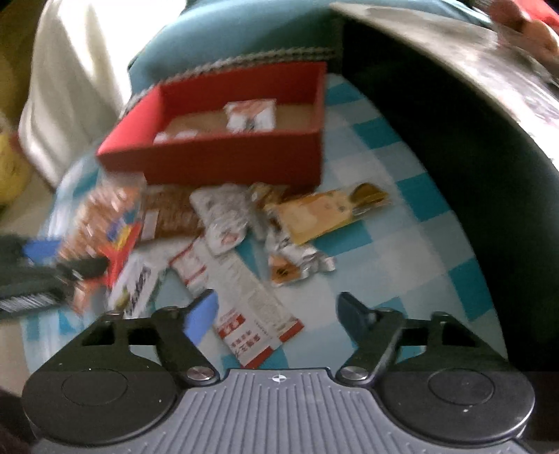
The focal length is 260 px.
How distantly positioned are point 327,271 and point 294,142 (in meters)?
0.118

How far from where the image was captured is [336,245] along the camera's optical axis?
0.783 feet

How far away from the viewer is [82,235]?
0.566ft

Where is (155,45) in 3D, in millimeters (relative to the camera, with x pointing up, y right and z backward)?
(322, -207, -316)

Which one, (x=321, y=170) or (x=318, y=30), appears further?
(x=318, y=30)

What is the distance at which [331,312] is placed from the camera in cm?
21.1

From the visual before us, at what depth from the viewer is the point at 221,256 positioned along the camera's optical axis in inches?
9.30

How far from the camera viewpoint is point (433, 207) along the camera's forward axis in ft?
0.792

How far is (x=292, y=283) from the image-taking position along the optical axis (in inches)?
8.93

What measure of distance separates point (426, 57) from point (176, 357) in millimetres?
276

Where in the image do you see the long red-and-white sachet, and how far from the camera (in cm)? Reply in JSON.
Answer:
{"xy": [244, 307], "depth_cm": 21.4}

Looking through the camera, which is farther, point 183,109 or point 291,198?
point 183,109

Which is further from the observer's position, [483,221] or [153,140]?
[153,140]

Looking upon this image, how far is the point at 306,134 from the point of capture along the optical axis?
0.690ft

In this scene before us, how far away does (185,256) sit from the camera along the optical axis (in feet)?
0.794

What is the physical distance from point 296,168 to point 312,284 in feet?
0.364

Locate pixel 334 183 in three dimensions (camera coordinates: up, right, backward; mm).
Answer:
(56, 60, -273)

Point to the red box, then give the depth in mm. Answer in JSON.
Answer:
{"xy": [223, 157], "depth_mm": 247}

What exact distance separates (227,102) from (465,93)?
0.340 meters
